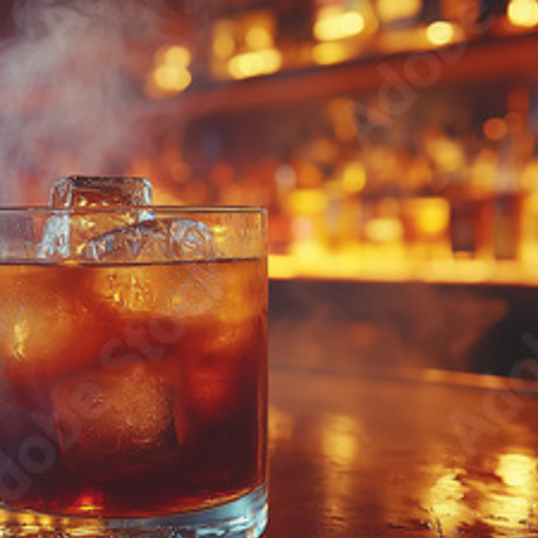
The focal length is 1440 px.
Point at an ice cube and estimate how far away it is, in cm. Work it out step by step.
Location: (118, 422)
Endpoints: (56, 422), (173, 422)
Apparent size = 173 - 56 = 117 px
Actual size ≈ 3.1 cm
Distance from the camera = focal length × actual size / apparent size = 1440 × 3.1 / 117 = 38.2 cm
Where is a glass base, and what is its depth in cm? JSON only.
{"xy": [111, 534], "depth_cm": 37.0}
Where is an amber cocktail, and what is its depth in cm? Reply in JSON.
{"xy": [111, 378], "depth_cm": 38.4}
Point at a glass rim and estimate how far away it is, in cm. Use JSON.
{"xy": [104, 209], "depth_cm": 37.3}
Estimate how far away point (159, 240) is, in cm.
38.4
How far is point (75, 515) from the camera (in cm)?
37.4
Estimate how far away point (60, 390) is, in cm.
38.6
